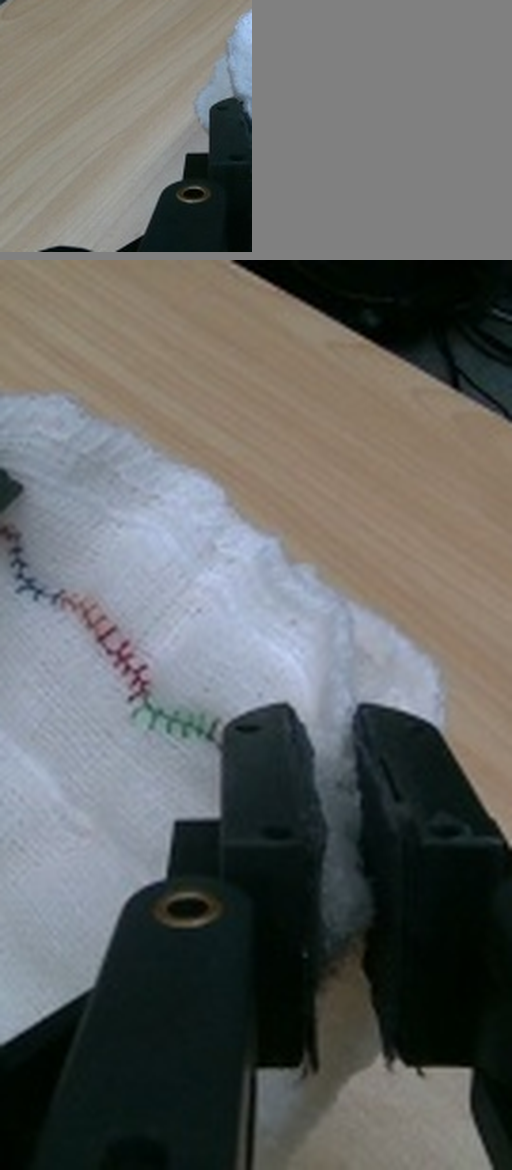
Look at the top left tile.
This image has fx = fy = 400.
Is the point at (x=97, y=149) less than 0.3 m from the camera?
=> Yes
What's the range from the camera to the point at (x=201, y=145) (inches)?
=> 7.8 in
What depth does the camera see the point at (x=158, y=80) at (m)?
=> 0.227 m
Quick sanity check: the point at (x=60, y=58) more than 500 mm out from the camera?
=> No
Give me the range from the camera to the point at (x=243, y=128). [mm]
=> 87 mm
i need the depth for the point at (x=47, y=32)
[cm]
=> 27.3 cm
